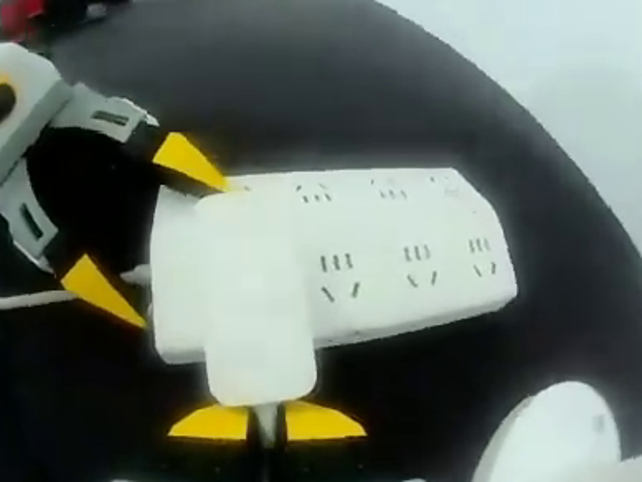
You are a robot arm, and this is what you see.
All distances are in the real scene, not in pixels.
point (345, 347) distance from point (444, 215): 0.09 m
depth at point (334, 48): 0.38 m
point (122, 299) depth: 0.14 m
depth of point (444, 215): 0.19 m
